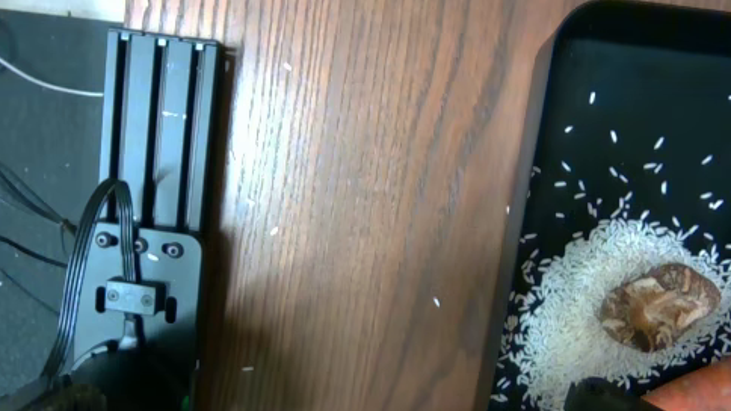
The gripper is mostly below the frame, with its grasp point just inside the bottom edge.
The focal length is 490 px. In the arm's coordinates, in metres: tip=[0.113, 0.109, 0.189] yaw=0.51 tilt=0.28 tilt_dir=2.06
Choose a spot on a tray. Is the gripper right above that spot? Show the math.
Tray: pixel (687, 76)
Spot straight below the gripper: (334, 231)
Gap right in the picture ≈ 0.196 m
Gap up in the picture ≈ 0.090 m
Picture right, in the arm's axes = (cos(yaw), sin(yaw)) = (cos(0.51), sin(0.51)) = (0.873, 0.488)
Picture up, in the arm's axes = (-sin(yaw), cos(yaw)) = (-0.488, 0.873)
Move = gap right × picture right + gap up × picture up = 0.196 × (0.873, 0.488) + 0.090 × (-0.488, 0.873) = (0.127, 0.174) m
Target = tip + move = (0.113, 0.109) + (0.127, 0.174) = (0.240, 0.283) m
Length of the move = √(0.127² + 0.174²) = 0.215 m
Lined up (within 0.02 m)? 0.215 ≥ 0.02, so no
